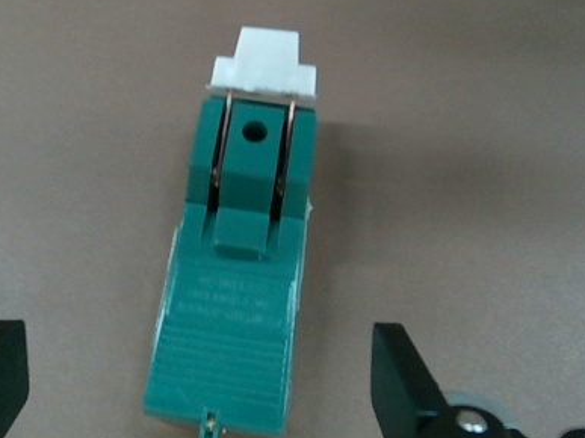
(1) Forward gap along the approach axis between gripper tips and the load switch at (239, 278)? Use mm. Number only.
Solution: 28
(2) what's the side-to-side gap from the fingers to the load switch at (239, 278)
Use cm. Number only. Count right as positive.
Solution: +1.1
